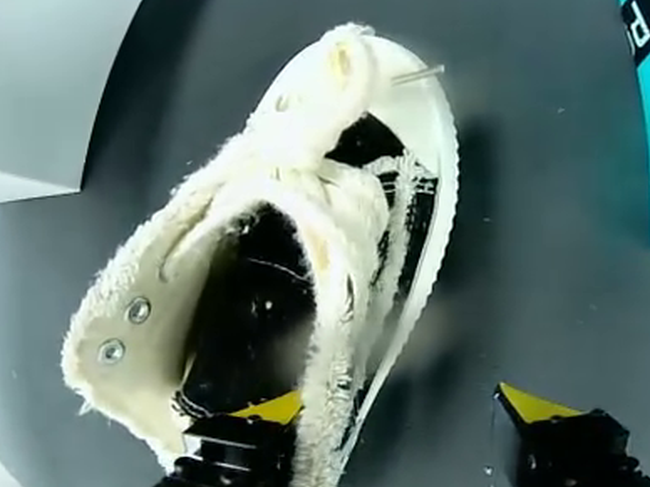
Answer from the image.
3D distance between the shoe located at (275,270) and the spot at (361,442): 4.5 inches
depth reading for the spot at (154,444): 4.3 inches
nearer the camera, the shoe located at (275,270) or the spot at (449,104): The shoe located at (275,270)
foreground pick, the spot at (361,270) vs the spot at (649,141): The spot at (361,270)
